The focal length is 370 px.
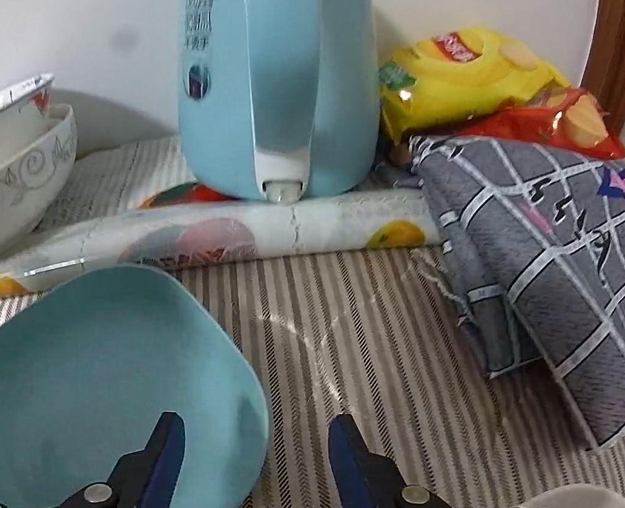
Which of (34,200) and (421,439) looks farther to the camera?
(34,200)

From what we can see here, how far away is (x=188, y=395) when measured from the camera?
14.1 cm

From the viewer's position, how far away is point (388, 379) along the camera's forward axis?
16.9 centimetres

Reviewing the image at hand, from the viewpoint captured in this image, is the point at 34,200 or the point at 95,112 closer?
the point at 34,200

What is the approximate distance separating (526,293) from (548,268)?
0.63 inches

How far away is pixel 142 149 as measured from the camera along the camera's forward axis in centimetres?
31.6

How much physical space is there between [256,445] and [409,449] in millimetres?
72

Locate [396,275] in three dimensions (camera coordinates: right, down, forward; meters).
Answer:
(0.050, 0.011, 0.218)

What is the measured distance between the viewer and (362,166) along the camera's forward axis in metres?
0.25

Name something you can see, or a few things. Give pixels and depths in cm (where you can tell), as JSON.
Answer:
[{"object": "blue kettle", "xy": [280, 67], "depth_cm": 13.7}, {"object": "grey checked cloth", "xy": [570, 255]}, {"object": "light blue squarish plate", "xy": [104, 400], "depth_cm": 13.8}]

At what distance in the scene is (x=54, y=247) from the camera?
0.19 m

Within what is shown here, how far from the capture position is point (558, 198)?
0.20 metres

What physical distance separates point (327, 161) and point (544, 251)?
0.13 metres

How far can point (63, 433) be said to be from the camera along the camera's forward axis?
124 millimetres

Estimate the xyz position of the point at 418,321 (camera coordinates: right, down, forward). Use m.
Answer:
(0.058, 0.034, 0.195)

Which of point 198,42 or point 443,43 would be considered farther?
point 443,43

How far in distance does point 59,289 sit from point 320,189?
161 millimetres

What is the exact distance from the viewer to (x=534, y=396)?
0.17 m
